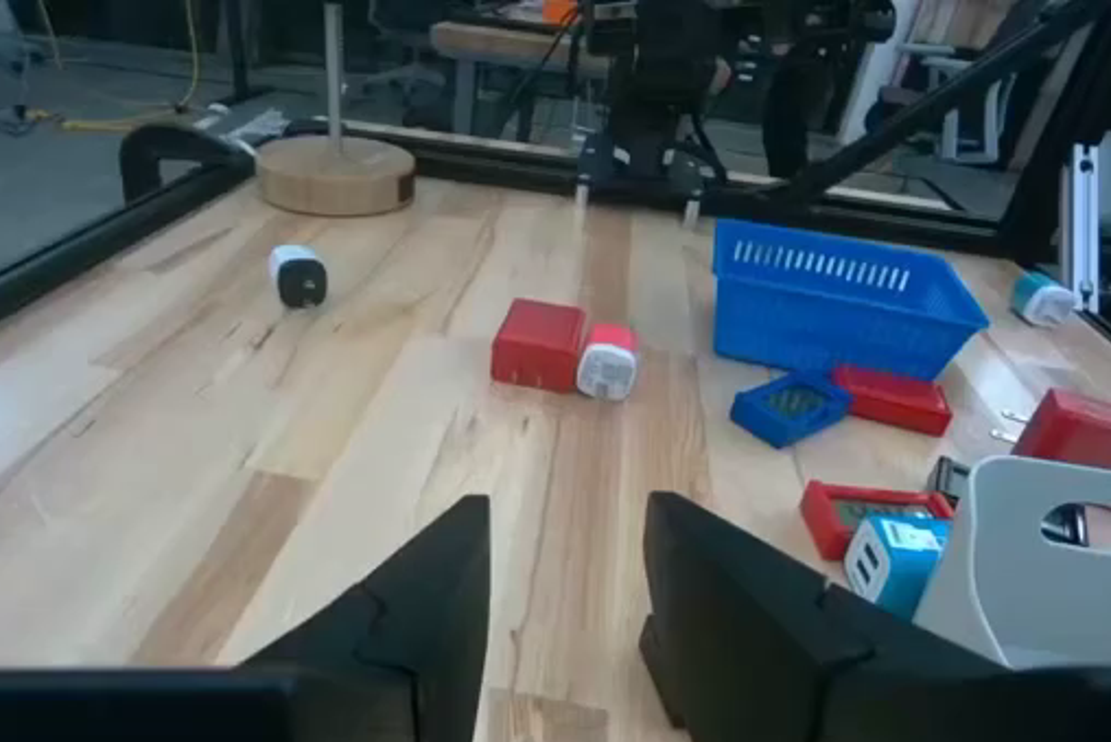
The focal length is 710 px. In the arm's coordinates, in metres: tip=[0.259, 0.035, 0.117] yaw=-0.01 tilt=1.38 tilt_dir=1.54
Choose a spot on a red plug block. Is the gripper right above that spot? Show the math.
Red plug block: at (1083, 430)
Going straight down, the gripper lands: below the picture
Gap right in the picture ~ 0.278 m
Gap up in the picture ~ 0.204 m
Picture right, in the arm's axes = (cos(yaw), sin(yaw)) = (cos(-0.01), sin(-0.01)) = (1.000, -0.010)
Picture up, in the arm's axes = (-sin(yaw), cos(yaw)) = (0.010, 1.000)
Move = gap right * picture right + gap up * picture up = 0.278 * (1.000, -0.010) + 0.204 * (0.010, 1.000) = (0.280, 0.201) m
Target = tip + move = (0.259, 0.035) + (0.280, 0.201) = (0.539, 0.236) m
Length of the move = sqrt(0.280**2 + 0.201**2) = 0.345 m
Lined up (within 0.02 m)? 0.345 >= 0.02, so no
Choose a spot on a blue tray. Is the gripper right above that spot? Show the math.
Blue tray: at (829, 298)
Going straight down, the gripper lands: below the picture
Gap right in the picture ~ 0.181 m
Gap up in the picture ~ 0.301 m
Picture right, in the arm's axes = (cos(yaw), sin(yaw)) = (cos(-0.01), sin(-0.01)) = (1.000, -0.010)
Picture up, in the arm's axes = (-sin(yaw), cos(yaw)) = (0.010, 1.000)
Move = gap right * picture right + gap up * picture up = 0.181 * (1.000, -0.010) + 0.301 * (0.010, 1.000) = (0.184, 0.299) m
Target = tip + move = (0.259, 0.035) + (0.184, 0.299) = (0.443, 0.334) m
Length of the move = sqrt(0.184**2 + 0.299**2) = 0.351 m
Lined up (within 0.02 m)? 0.351 >= 0.02, so no
